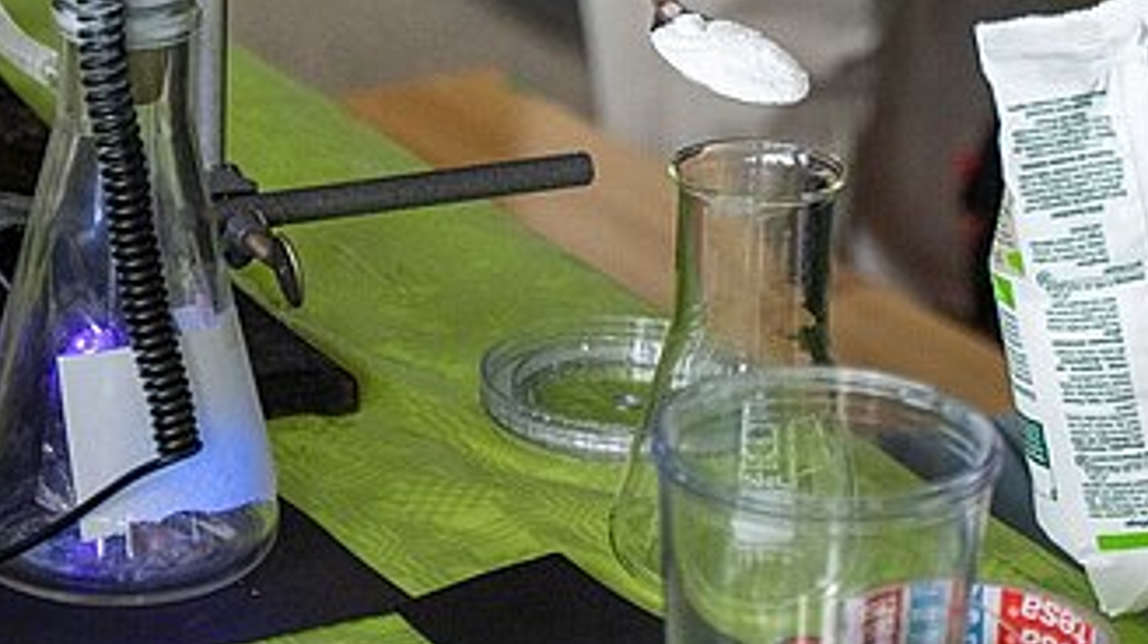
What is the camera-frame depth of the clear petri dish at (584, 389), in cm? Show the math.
Edges: (478, 389), (652, 389)
Physical size across the view ≈ 6.7 cm
Apparent size = 652 - 478 = 174 px
Focal length ≈ 3840 px
Distance from the camera = focal length * physical size / apparent size = 3840 * 6.7 / 174 = 147.9 cm
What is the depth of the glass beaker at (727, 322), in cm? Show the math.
Edges: (733, 139), (655, 585)
Physical size across the view ≈ 15.6 cm
Apparent size = sqrt((733 - 655)^2 + (585 - 139)^2) = 453 px
Distance from the camera = focal length * physical size / apparent size = 3840 * 15.6 / 453 = 132.2 cm
